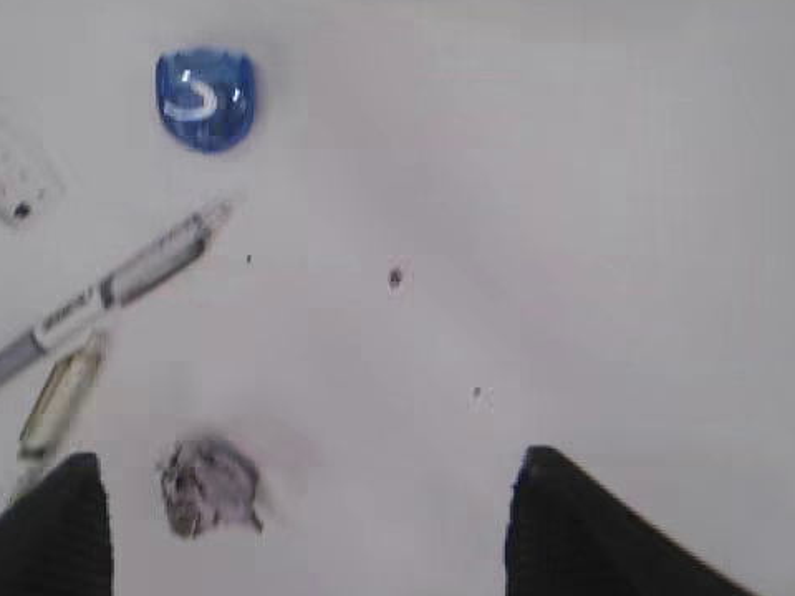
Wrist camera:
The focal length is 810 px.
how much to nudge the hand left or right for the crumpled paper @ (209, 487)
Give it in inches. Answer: Just about 1.3 inches left.
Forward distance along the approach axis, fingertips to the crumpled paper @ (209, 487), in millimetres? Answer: I'd say 158 millimetres.
